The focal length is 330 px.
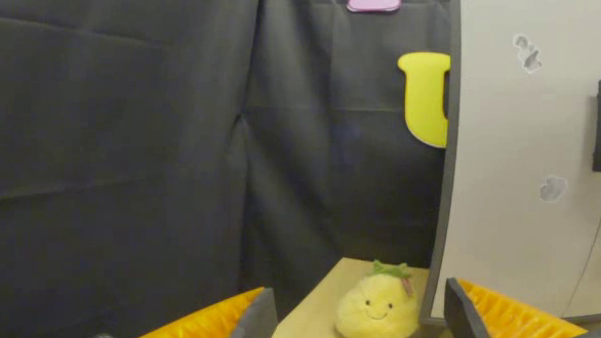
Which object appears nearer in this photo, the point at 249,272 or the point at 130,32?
the point at 130,32

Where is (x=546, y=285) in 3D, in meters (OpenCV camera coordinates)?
(0.375, 0.233, 0.387)

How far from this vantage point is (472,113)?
1.268 feet

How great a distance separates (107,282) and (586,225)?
92.9 cm

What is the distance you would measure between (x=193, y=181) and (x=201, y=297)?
1.242ft

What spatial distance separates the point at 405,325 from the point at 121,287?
0.63 metres

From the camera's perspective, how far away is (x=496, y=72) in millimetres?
358

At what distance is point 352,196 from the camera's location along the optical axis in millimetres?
971

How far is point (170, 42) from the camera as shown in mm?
726

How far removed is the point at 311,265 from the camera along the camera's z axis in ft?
3.47

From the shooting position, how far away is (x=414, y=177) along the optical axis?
89.9 cm

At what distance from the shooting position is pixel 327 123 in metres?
0.95

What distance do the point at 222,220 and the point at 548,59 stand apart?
0.89 metres

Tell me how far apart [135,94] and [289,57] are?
483 mm

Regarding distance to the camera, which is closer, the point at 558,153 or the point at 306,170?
the point at 558,153

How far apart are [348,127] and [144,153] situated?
1.847ft

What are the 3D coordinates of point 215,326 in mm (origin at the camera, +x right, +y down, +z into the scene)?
(-38, 75, 120)

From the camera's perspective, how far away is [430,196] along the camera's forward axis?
897mm

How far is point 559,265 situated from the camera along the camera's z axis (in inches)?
14.63

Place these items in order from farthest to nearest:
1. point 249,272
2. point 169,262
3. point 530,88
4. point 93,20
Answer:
point 249,272, point 169,262, point 93,20, point 530,88

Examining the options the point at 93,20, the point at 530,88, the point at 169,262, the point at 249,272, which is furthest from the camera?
the point at 249,272

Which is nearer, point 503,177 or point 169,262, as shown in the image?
point 503,177

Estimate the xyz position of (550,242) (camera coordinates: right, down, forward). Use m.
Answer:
(0.358, 0.141, 0.372)
